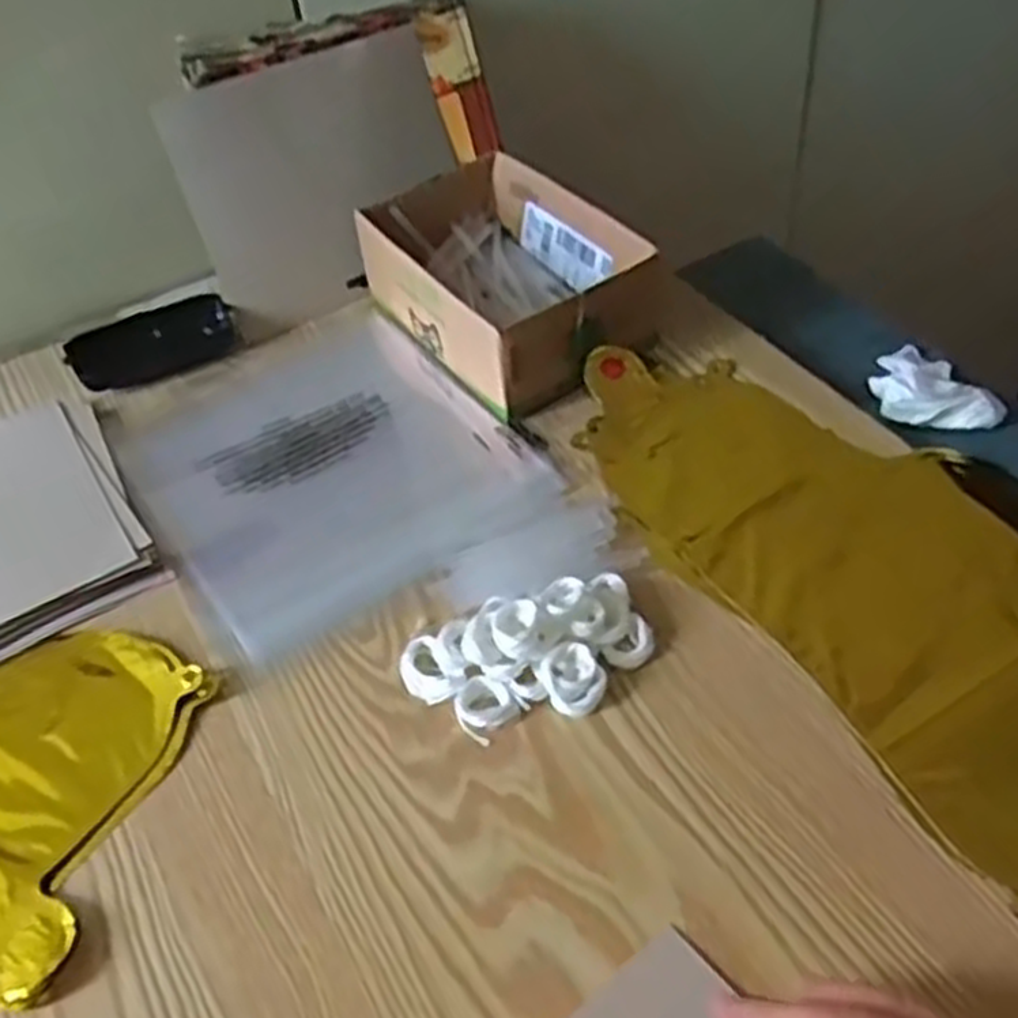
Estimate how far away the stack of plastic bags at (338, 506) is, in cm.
63.6
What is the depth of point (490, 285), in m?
0.668
